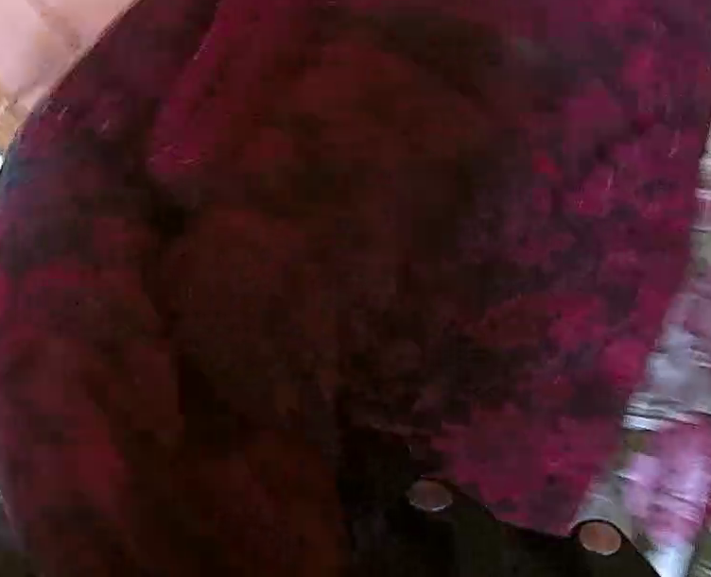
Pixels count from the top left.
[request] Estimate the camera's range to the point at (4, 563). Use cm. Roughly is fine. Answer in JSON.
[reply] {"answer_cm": 6}
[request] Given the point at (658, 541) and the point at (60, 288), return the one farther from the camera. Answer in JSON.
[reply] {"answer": "point at (658, 541)"}
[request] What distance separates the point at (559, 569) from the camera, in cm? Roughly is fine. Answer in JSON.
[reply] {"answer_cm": 7}
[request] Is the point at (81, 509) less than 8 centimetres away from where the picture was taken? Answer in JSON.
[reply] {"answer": true}
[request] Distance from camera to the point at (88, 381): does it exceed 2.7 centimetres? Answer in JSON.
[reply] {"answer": true}
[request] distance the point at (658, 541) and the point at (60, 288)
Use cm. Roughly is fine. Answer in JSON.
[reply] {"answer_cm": 22}
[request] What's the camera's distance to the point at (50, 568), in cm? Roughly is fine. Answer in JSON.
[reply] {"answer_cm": 6}
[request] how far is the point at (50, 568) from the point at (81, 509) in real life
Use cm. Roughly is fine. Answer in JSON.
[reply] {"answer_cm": 1}
